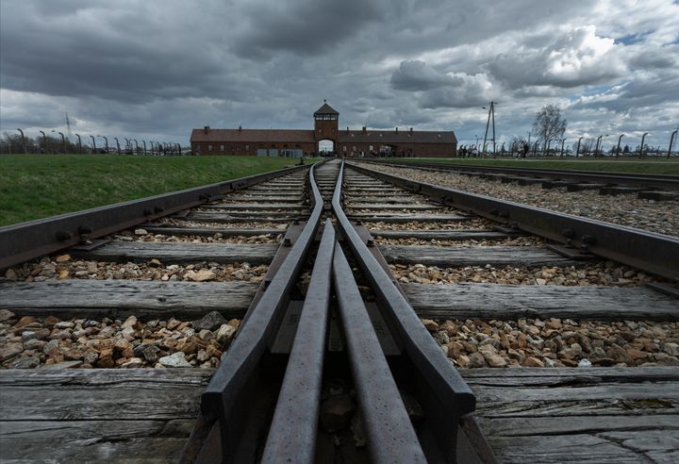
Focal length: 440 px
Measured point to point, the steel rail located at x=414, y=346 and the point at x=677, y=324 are 2.24 m apart.
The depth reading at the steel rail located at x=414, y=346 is 2.19 m.
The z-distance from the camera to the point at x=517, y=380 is 2.44 m.
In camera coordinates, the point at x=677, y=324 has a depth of 3.14 m.
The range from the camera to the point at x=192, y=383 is 2.40 m.
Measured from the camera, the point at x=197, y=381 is 2.41 m away.
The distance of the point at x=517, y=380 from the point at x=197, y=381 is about 1.76 m.
